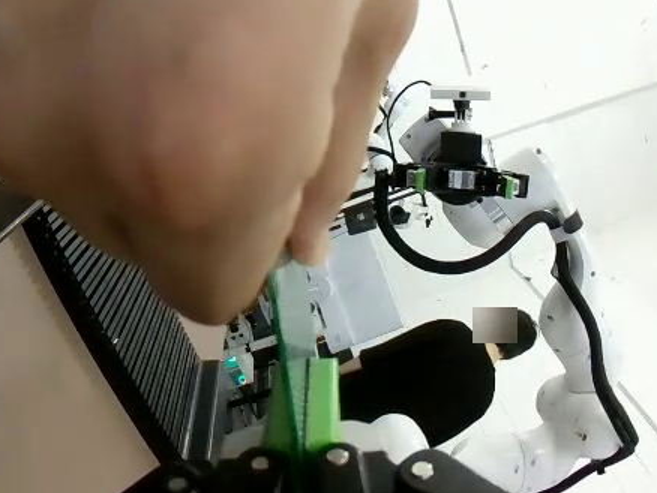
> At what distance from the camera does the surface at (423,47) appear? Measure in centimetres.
Somewhere near 401 centimetres.
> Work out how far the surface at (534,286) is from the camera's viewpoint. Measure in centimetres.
That's 475 centimetres.
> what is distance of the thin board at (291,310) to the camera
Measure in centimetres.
13 centimetres or so.
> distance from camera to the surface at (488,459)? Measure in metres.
Somewhere near 0.80 metres.
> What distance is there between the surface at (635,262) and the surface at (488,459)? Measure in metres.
I'd say 4.40 metres.
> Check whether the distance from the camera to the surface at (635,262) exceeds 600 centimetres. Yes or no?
no
